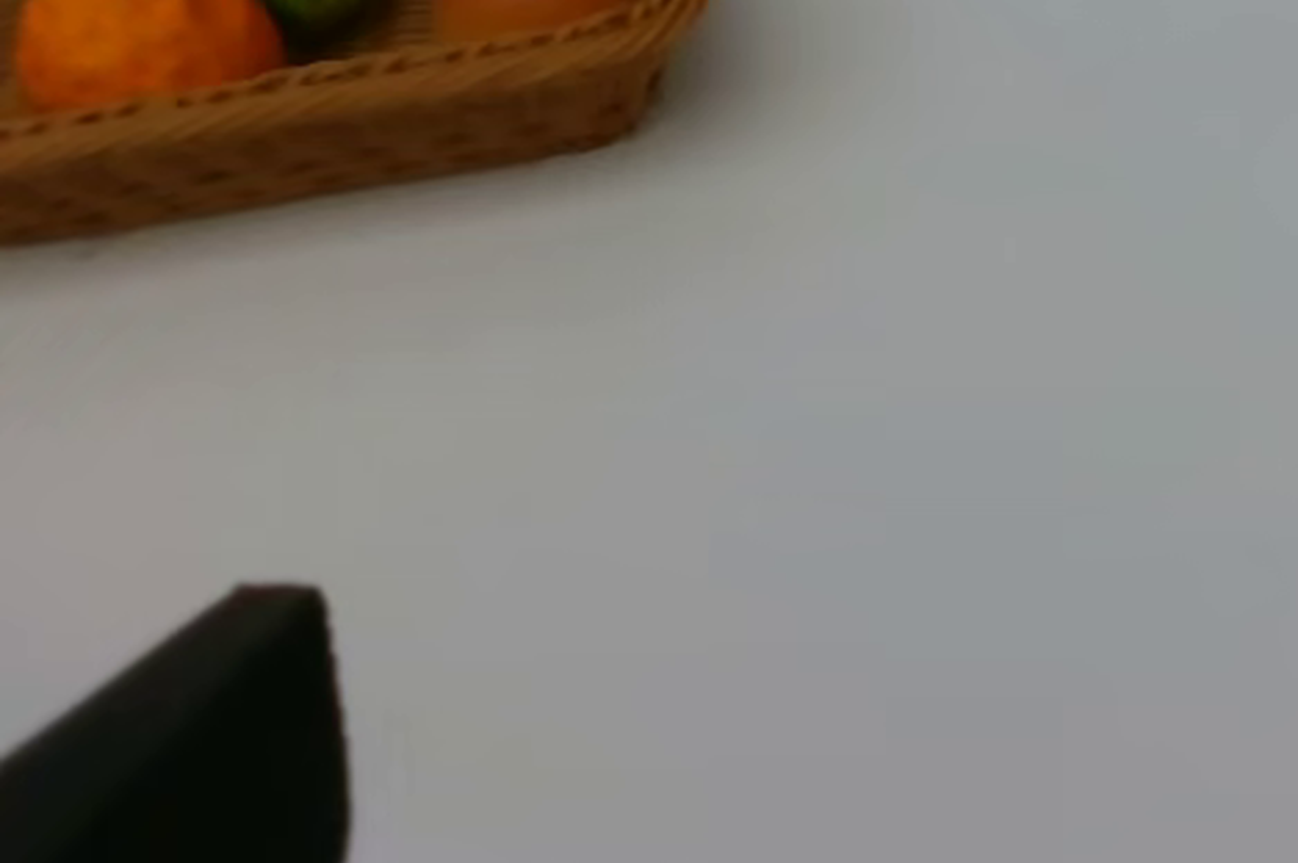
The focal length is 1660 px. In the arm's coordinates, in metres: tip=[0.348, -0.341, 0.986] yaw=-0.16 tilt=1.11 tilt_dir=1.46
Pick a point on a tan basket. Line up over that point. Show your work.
Tan basket: at (419, 95)
Spot straight below the gripper: below the image
Error right in the image: about -0.160 m
Error up in the image: about 0.289 m
Image right, in the arm's axes = (cos(yaw), sin(yaw)) = (cos(-0.16), sin(-0.16)) = (0.987, -0.159)
Image up, in the arm's axes = (-sin(yaw), cos(yaw)) = (0.159, 0.987)
Move = error right * image right + error up * image up = -0.160 * (0.987, -0.159) + 0.289 * (0.159, 0.987) = (-0.112, 0.311) m
New position = tip + move = (0.348, -0.341) + (-0.112, 0.311) = (0.236, -0.030) m
Distance to move = sqrt((-0.112)^2 + 0.311^2) = 0.331 m
Already lined up (within 0.02 m)? 0.331 >= 0.02, so no
